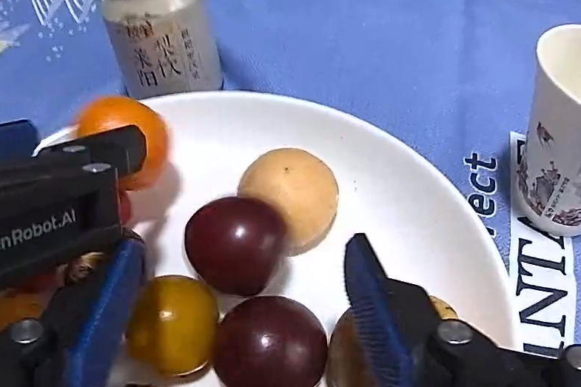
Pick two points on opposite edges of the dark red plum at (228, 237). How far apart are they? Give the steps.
True span ≈ 3.8 cm
Edges: (192, 215), (277, 268)
Span in the image = √((277 - 192)² + (268 - 215)²) = 100 px
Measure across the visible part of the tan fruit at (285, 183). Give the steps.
True span ≈ 4.4 cm
Edges: (261, 155), (328, 231)
Span in the image = √((328 - 261)² + (231 - 155)²) = 101 px
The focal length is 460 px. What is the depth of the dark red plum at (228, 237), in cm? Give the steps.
Depth = focal length · true span / span in the image = 460 · 3.8 / 100 = 17.5 cm
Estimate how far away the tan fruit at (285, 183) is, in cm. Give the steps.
Depth = focal length · true span / span in the image = 460 · 4.4 / 101 = 20.0 cm
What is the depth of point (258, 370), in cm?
13.2
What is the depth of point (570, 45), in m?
0.169
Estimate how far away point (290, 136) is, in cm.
22.6
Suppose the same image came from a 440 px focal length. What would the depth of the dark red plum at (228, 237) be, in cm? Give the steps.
Depth = focal length · true span / span in the image = 440 · 3.8 / 100 = 16.7 cm
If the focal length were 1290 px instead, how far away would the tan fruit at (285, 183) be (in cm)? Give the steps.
Depth = focal length · true span / span in the image = 1290 · 4.4 / 101 = 56.2 cm
